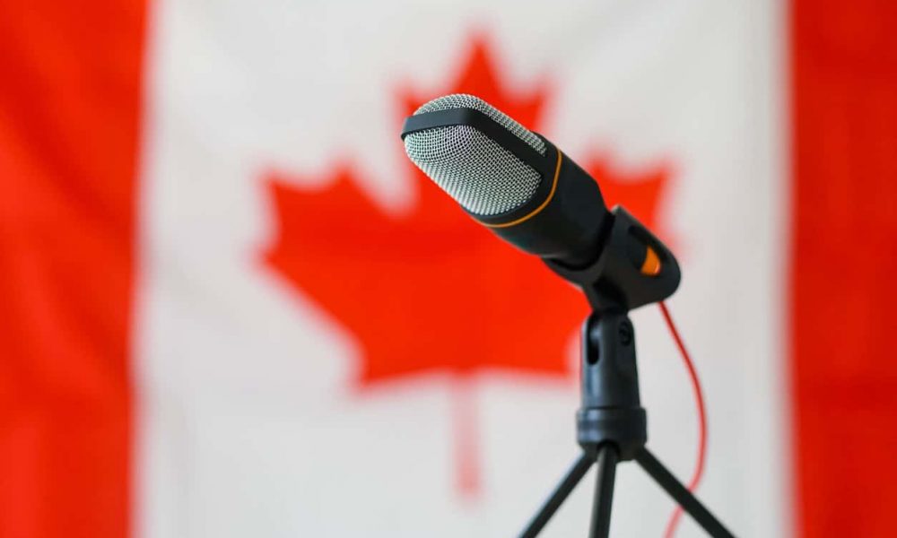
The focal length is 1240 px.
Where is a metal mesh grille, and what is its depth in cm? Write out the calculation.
Position in the image: (474, 159)
Opposite edges: (415, 114), (532, 195)
Size in pixels = √((532 − 415)² + (195 − 114)²) = 142 px
True size ≈ 6.8 cm
Distance = focal length × true size / size in pixels = 1240 × 6.8 / 142 = 59.4 cm
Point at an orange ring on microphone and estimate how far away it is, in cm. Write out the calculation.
Position in the image: (540, 205)
Opposite edges: (487, 227), (561, 155)
Size in pixels = √((561 − 487)² + (227 − 155)²) = 103 px
True size ≈ 5.1 cm
Distance = focal length × true size / size in pixels = 1240 × 5.1 / 103 = 61.4 cm
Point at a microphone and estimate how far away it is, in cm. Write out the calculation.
Position in the image: (536, 199)
Opposite edges: (415, 113), (671, 293)
Size in pixels = √((671 − 415)² + (293 − 113)²) = 313 px
True size ≈ 15.6 cm
Distance = focal length × true size / size in pixels = 1240 × 15.6 / 313 = 61.8 cm
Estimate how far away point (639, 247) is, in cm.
68.7
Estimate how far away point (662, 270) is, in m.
0.703
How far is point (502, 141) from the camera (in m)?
0.588
